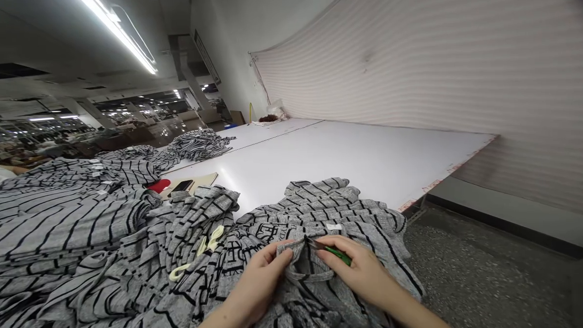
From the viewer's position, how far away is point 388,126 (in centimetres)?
120.0

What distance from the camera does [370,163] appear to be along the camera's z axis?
1369 millimetres

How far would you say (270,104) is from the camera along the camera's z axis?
90.73 inches

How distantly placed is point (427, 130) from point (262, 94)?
6.993 feet

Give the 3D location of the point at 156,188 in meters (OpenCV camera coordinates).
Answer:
(-0.899, 0.216, 0.964)

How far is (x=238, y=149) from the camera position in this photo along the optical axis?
1429mm

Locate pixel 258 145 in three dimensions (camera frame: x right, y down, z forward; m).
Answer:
(-0.333, -0.249, 1.477)

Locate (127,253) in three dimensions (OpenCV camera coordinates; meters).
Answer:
(-0.331, 0.238, 0.294)

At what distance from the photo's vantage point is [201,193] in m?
0.40

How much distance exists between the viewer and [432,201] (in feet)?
5.04

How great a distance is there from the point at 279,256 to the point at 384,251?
8.88 inches

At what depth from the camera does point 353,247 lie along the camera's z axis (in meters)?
0.25

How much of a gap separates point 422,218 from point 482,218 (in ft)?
1.41

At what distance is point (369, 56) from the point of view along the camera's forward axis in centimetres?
100.5

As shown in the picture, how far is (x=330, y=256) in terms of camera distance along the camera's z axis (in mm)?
250
